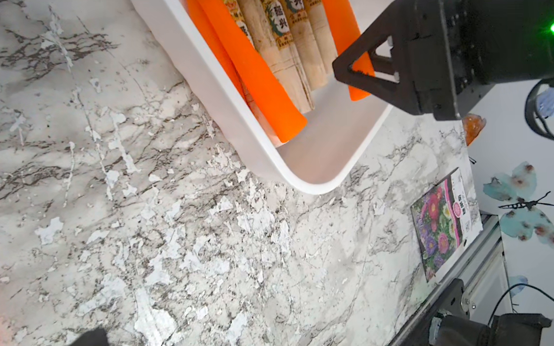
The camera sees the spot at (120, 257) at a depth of 23.0 cm.
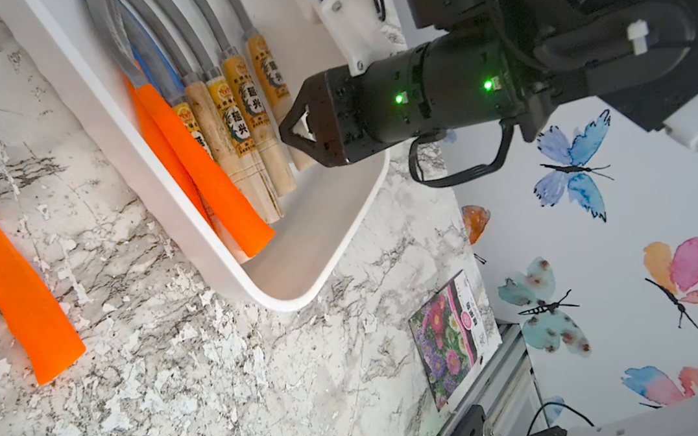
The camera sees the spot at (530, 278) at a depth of 79.4 cm.
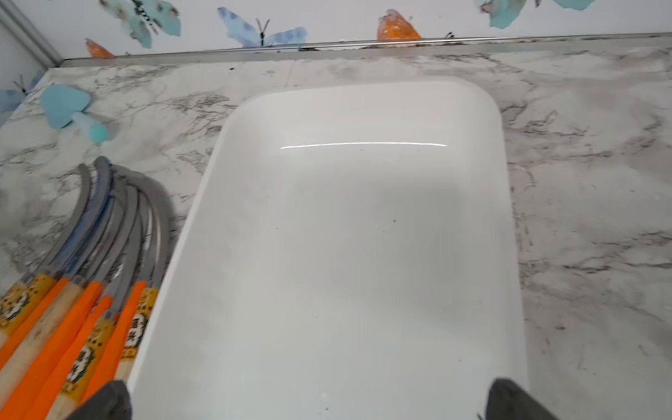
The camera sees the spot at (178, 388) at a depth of 29.0 cm.
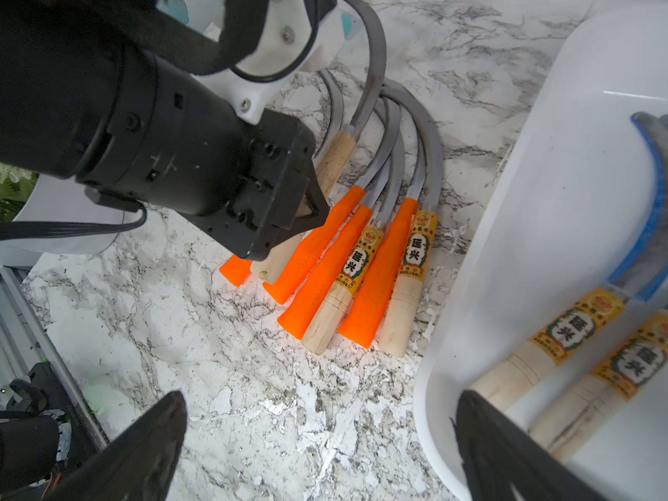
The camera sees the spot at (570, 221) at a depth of 25.9 cm.
